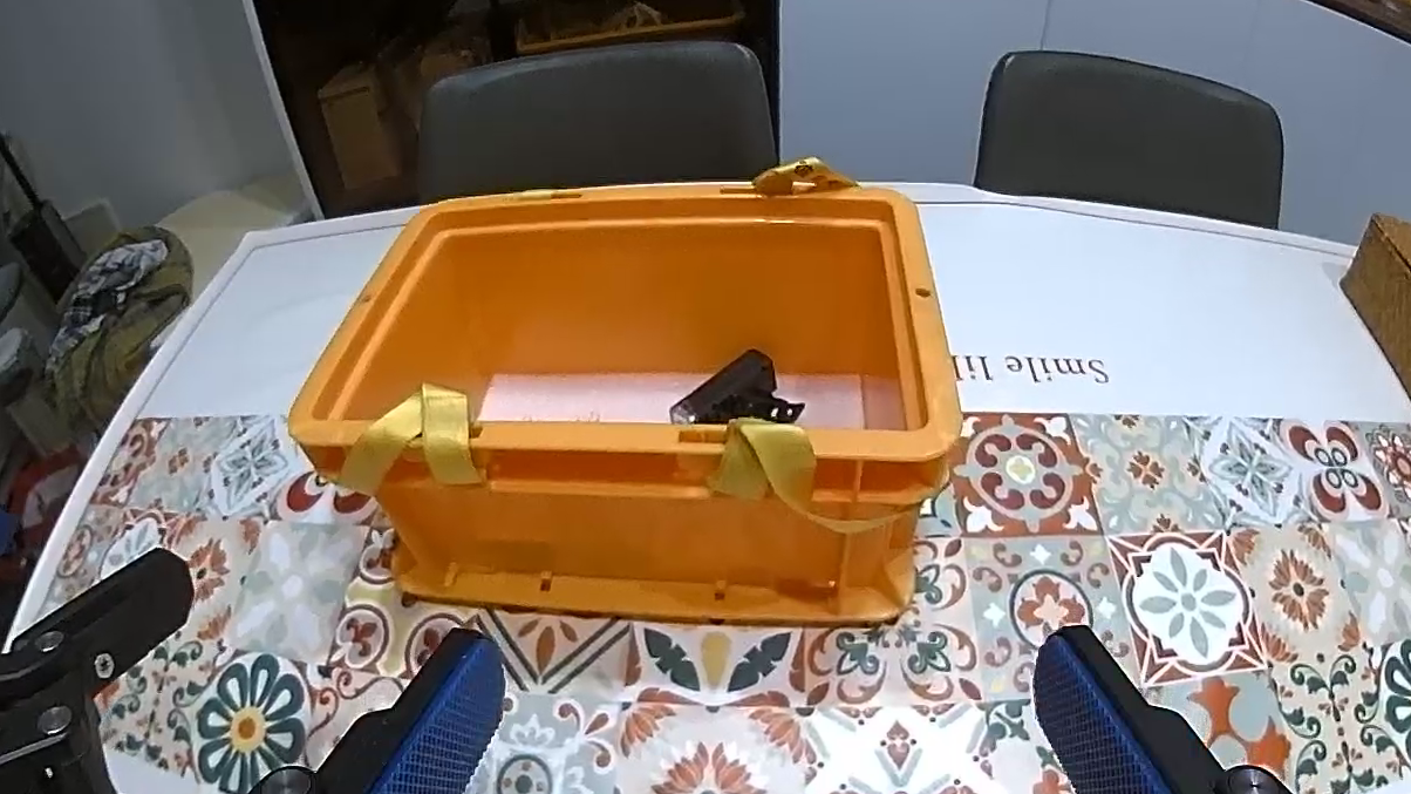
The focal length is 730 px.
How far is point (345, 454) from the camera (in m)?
0.279
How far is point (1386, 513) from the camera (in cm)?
40.6
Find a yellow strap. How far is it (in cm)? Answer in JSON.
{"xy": [435, 418], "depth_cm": 26.8}
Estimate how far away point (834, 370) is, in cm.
47.2
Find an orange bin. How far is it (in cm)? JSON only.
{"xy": [571, 312], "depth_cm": 44.2}
